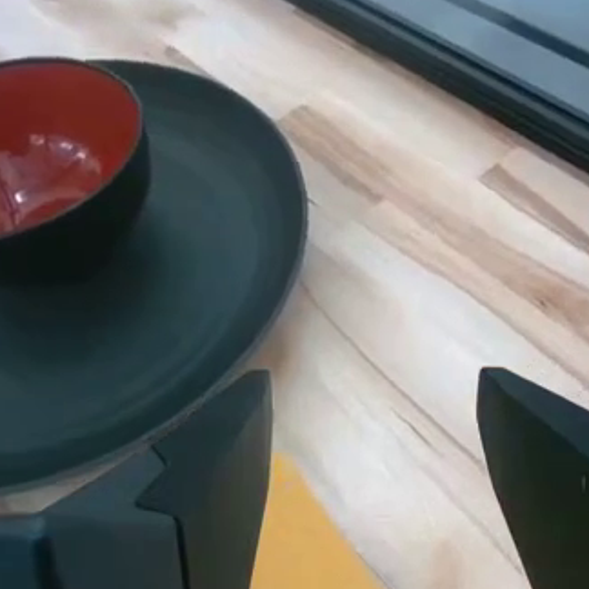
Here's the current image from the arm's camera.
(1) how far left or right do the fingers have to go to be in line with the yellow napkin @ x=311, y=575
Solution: Probably 1.4 centimeters to the left.
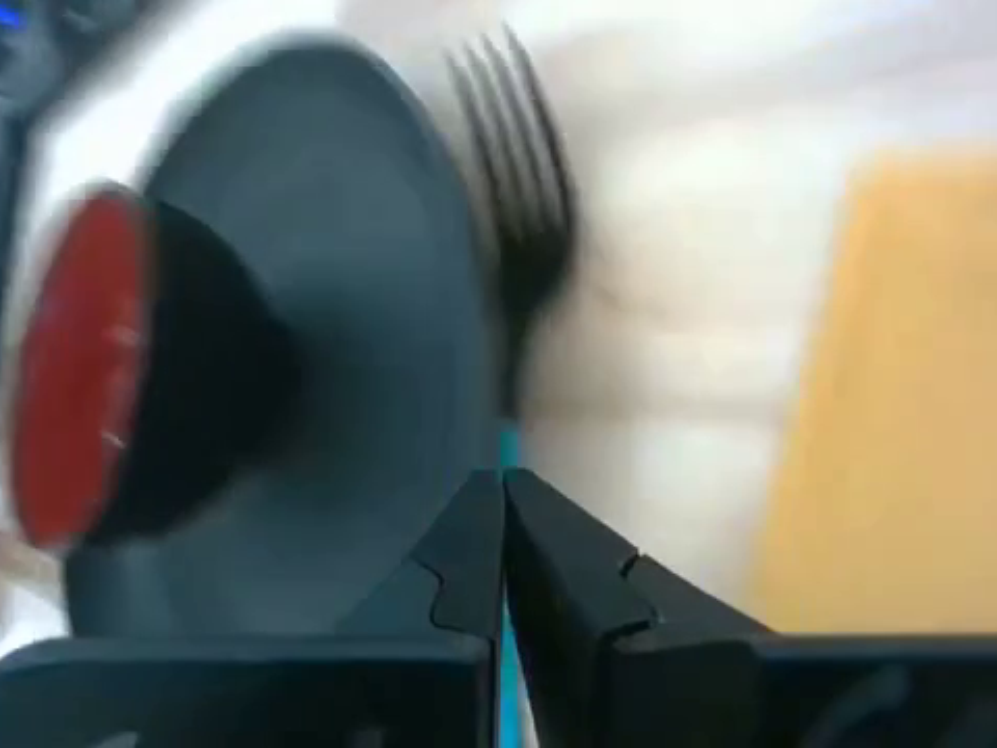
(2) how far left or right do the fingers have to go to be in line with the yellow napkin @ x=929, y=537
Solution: Probably 6.3 centimeters to the right.
